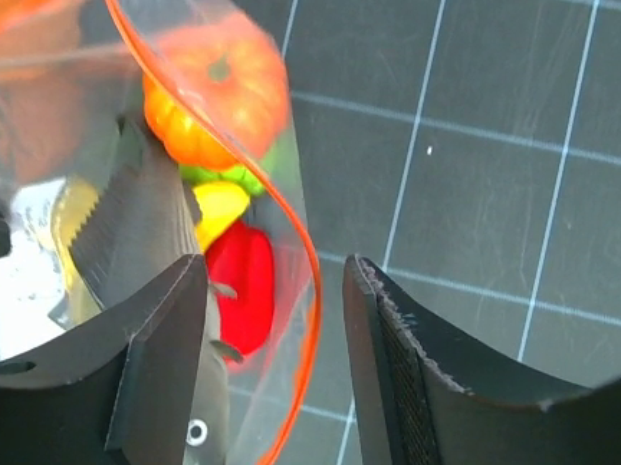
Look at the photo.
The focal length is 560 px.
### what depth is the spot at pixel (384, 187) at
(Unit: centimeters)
40.3 centimeters.

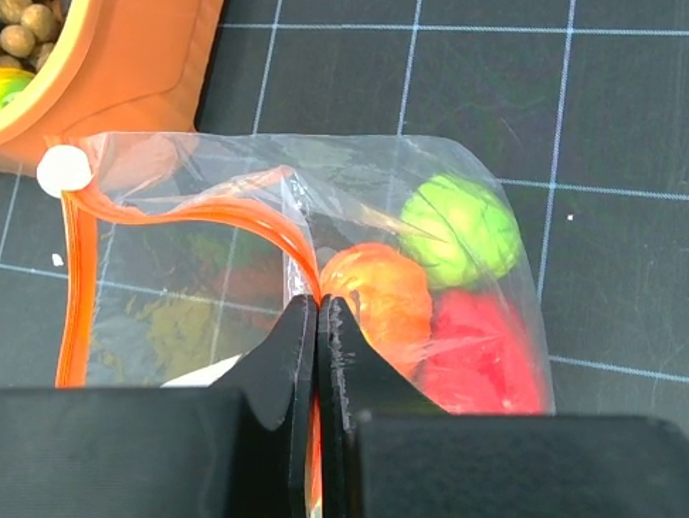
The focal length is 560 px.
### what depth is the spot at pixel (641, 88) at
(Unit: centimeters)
35.7 centimeters.

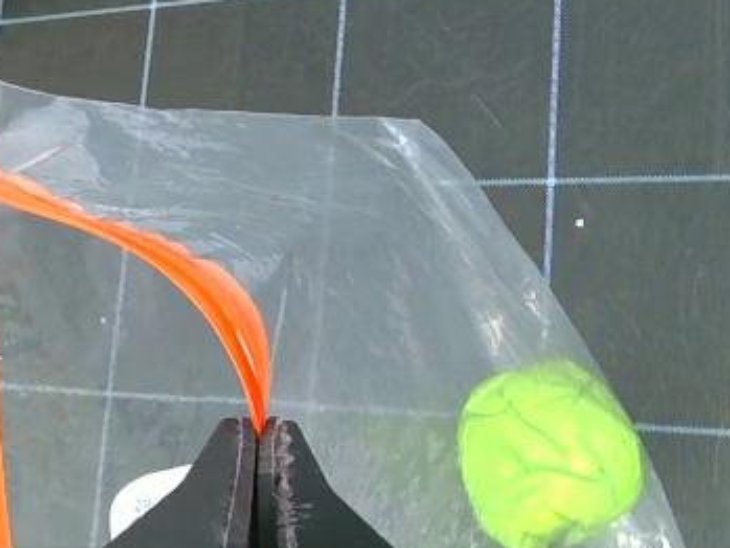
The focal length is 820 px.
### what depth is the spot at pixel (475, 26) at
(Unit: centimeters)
41.3 centimeters.

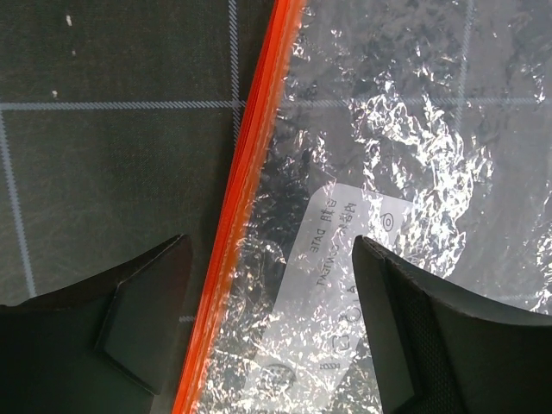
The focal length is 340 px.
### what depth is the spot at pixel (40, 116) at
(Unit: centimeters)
14.9 centimeters.

